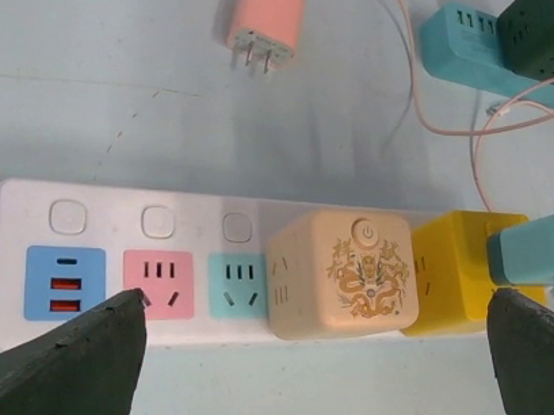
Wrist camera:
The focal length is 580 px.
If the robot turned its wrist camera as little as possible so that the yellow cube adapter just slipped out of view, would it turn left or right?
left

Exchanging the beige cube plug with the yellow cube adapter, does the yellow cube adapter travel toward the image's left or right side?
left

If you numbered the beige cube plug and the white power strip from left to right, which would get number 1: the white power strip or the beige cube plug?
the white power strip

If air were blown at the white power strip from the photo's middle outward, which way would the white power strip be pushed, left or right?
left

